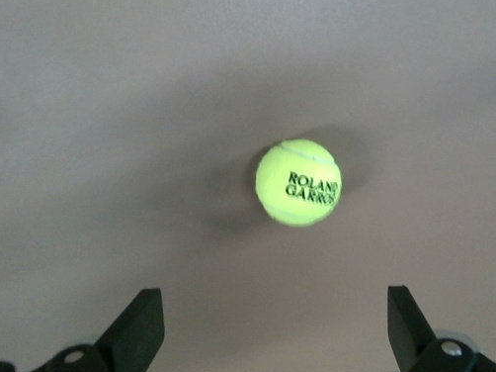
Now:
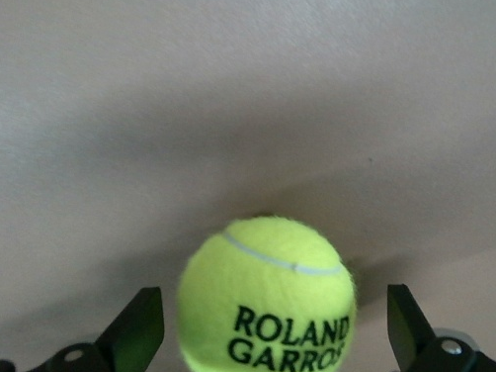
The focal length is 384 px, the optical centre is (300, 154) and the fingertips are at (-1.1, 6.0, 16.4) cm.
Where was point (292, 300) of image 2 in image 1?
[312, 171]
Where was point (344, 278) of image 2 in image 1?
[335, 167]
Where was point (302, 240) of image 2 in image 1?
[317, 148]
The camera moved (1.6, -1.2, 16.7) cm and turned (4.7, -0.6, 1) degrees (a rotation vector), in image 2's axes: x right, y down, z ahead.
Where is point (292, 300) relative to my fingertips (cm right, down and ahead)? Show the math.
In image 1: (312, 171)
Lens distortion: small
Corrected for the turn = (312, 171) rotated by (-4.7, 0.6, -1) degrees = (317, 203)
Disparity in y = 203 - 300 = -97 px
Pixels from centre = 203 - 154 = 49 px
Depth = (focal length · move down - pixels from centre · move ahead) / disparity = (384 · (-1.2) - 49 · 16.7) / (-97) = (-460.8 - 818.3) / (-97) = -1279.1 / (-97) = 13.2 cm
Right of the camera = (x - centre x) · depth / focal length = (292 - 300) · 13.2 / 384 = -0.3 cm
Down from the camera = (y - centre y) · depth / focal length = (300 - 154) · 13.2 / 384 = 5.0 cm
From the fingertips = (right, down, depth) - fingertips = (-0.3, 5.0, 13.2) - (-1.1, 6.0, 16.4) = (0.8, -1.0, -3.2) cm
Between the fingers? maybe
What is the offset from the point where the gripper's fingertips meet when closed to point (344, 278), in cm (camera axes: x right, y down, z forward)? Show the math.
In image 1: (335, 167)
Lens distortion: small
Corrected for the turn = (335, 167) rotated by (-4.7, 0.6, -1) degrees = (340, 198)
Disparity in y = 198 - 278 = -80 px
Pixels from centre = 198 - 154 = 44 px
Depth = (focal length · move down - pixels from centre · move ahead) / disparity = (384 · (-1.2) - 44 · 16.7) / (-80) = (-460.8 - 734.8) / (-80) = -1195.6 / (-80) = 14.9 cm
Right of the camera = (x - centre x) · depth / focal length = (344 - 300) · 14.9 / 384 = 1.7 cm
Down from the camera = (y - centre y) · depth / focal length = (278 - 154) · 14.9 / 384 = 4.8 cm
From the fingertips = (right, down, depth) - fingertips = (1.7, 4.8, 14.9) - (-1.1, 6.0, 16.4) = (2.8, -1.2, -1.5) cm
Between the fingers? maybe
